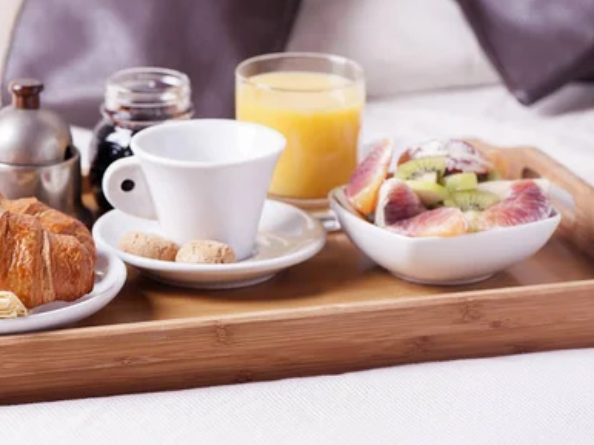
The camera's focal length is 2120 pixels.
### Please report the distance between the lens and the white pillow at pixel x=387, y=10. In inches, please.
72.3in

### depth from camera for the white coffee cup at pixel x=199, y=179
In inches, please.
50.8in

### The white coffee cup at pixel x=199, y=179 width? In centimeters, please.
10.4cm

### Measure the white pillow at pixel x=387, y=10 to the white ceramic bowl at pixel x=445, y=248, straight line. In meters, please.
0.588m

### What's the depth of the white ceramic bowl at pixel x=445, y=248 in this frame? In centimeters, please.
127.6cm

